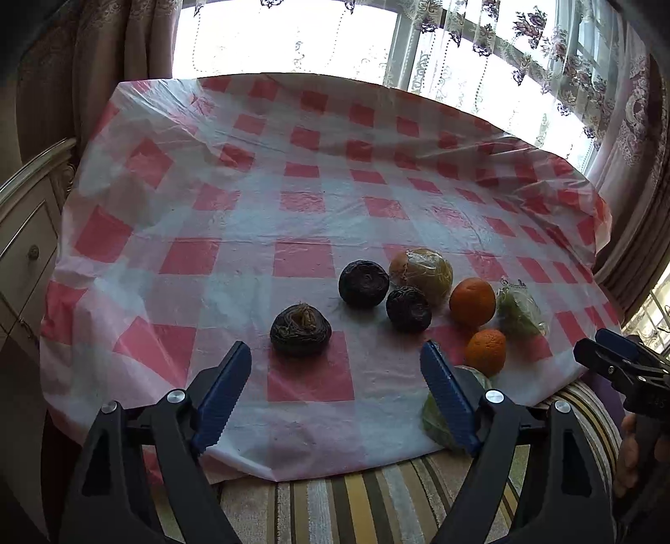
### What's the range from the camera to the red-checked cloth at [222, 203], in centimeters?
around 29.9cm

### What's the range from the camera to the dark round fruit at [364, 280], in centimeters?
around 20.5cm

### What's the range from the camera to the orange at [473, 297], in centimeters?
around 19.4cm

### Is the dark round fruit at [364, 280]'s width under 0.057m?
yes

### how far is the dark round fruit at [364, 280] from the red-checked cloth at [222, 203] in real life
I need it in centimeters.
around 21.6cm

